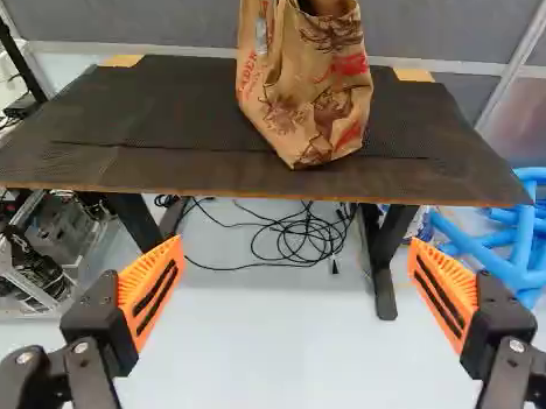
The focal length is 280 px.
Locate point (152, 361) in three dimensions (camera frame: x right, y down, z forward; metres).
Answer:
(-0.378, 0.496, 0.937)

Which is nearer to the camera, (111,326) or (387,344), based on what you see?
(111,326)

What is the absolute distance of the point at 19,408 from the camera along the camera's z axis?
0.308ft

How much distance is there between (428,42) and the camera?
0.862m

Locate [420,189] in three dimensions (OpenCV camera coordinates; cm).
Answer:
(28.7, -2.9, 51.7)

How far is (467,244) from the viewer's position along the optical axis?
106.2cm

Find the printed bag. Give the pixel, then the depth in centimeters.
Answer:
(313,70), 43.2 centimeters

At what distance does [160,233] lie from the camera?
1109mm

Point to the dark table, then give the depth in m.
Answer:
[169,160], 0.586 m

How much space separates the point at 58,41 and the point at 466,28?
1.423 metres

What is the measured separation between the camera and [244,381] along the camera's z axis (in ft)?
2.949

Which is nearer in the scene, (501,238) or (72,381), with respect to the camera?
(72,381)

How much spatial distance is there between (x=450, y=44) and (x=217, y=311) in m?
1.242

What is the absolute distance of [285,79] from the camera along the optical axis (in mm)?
504

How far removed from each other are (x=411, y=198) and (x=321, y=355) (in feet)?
2.235

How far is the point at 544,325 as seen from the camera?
0.965m

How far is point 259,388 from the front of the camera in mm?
886

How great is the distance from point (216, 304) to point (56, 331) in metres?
0.518

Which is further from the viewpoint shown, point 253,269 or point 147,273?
point 253,269
